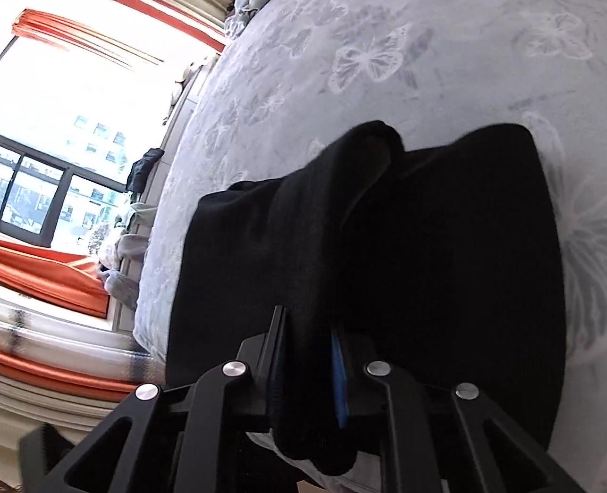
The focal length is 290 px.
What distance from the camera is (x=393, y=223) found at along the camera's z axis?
148 mm

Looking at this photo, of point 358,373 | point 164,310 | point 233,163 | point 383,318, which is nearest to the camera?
point 358,373

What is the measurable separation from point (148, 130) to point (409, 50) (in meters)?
2.413

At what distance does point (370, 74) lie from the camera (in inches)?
9.67

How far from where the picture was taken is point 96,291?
1.456m

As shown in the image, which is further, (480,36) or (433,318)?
(480,36)

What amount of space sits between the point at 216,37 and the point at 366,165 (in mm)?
2061

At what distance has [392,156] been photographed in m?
0.140

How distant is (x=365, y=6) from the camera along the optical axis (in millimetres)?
293

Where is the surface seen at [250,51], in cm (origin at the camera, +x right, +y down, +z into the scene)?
(-12.9, -47.1, 58.2)

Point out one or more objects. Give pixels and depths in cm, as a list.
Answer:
- pants (451, 262): 12.6 cm

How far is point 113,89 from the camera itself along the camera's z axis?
5.800ft

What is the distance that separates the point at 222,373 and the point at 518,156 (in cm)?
15.6

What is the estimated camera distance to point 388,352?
0.134 meters

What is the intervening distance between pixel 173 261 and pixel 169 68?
2.231 m

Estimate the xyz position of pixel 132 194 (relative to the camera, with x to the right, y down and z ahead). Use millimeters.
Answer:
(-1009, -301, 1483)

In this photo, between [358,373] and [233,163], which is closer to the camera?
[358,373]

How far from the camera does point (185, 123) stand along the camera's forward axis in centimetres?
161.3
